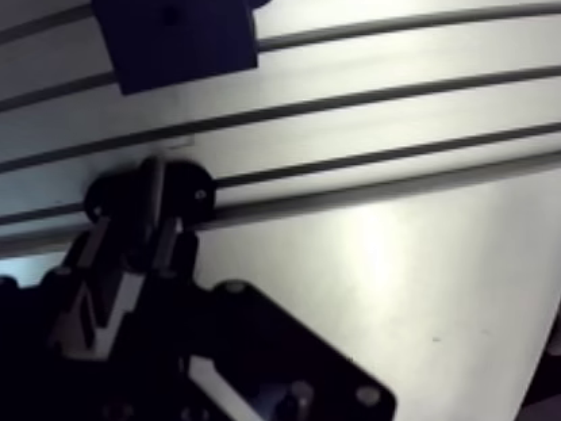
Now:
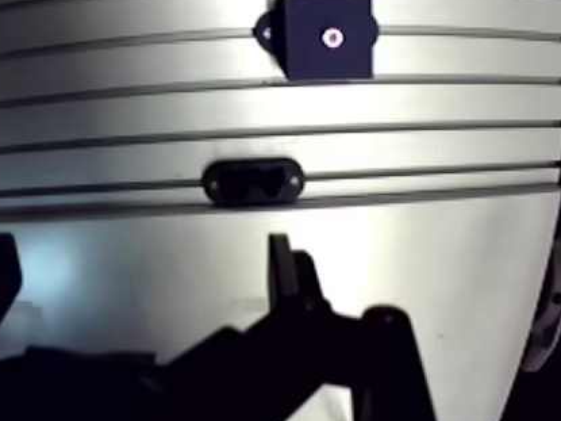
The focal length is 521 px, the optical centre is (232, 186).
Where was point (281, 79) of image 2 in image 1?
hidden
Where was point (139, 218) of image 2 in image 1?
[30, 254]
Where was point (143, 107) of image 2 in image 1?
out of view
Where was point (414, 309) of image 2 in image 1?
[395, 321]
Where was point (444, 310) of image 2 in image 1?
[438, 313]
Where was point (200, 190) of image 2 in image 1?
[83, 215]
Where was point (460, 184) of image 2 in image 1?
[447, 165]
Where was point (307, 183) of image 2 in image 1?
[220, 190]
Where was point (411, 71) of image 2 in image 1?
[349, 19]
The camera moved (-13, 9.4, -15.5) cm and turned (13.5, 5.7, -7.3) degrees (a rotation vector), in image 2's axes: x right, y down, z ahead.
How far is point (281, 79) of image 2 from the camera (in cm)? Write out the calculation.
Match in image 1: hidden, so can't triangulate
Depth ≈ 50.1 cm
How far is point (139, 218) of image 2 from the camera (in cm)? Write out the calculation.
Match in image 1: (30, 254)
Lens distortion: too large to triangulate
Depth ≈ 53.6 cm
